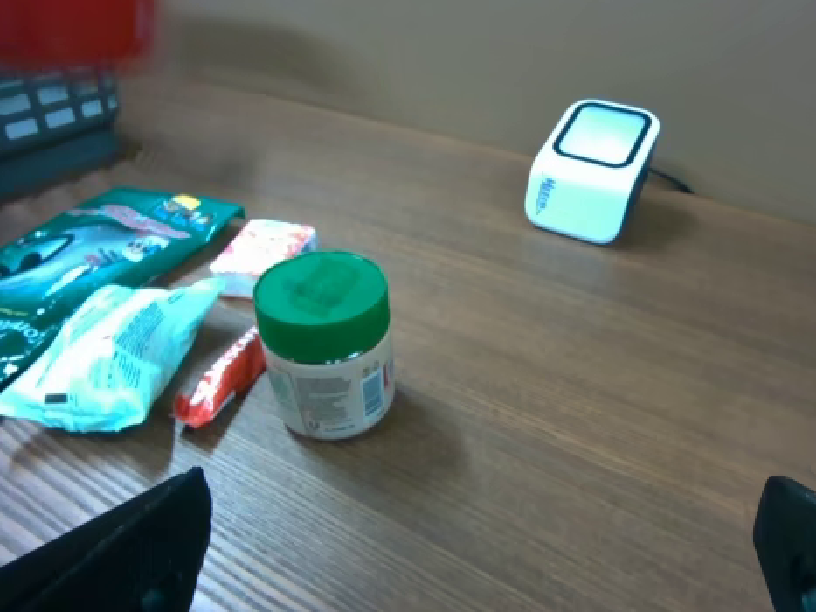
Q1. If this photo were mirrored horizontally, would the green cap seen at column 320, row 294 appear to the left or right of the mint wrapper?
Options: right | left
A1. left

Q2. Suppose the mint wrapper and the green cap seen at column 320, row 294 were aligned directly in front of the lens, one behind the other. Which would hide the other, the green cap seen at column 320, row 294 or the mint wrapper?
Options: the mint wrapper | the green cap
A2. the green cap

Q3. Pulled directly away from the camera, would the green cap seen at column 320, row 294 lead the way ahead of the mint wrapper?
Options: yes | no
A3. no

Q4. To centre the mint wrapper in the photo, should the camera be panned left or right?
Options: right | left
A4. left

